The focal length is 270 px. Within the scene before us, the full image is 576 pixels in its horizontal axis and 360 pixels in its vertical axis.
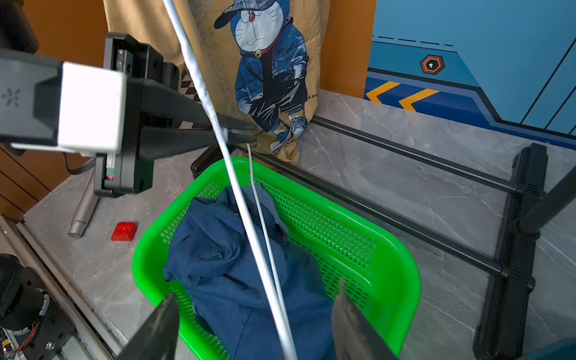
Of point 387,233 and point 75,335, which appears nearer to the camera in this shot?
point 387,233

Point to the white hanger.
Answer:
[197,84]

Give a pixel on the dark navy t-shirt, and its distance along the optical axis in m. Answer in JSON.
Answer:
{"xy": [225, 273], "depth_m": 0.379}

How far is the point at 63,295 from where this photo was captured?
484 mm

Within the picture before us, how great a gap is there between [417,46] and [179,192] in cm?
60.8

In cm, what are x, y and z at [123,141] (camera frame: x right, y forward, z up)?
(-10.5, 15.9, 2.3)

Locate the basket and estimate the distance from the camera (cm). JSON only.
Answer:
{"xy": [405, 279], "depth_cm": 37.6}

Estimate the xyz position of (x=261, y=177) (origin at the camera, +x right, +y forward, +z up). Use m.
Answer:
(-0.051, 0.495, 0.006)

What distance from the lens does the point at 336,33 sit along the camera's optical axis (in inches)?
25.94

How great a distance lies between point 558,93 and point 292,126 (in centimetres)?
50.0

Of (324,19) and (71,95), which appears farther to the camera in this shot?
(324,19)

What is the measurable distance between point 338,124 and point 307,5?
250 millimetres

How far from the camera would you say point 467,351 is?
1.352ft

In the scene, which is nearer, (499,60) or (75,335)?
(75,335)

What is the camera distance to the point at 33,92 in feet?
0.267

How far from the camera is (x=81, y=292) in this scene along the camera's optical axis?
19.04 inches

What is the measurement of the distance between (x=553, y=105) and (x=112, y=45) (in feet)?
2.448

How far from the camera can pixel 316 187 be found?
56.0 cm

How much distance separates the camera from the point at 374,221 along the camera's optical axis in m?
0.524

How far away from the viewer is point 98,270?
505mm
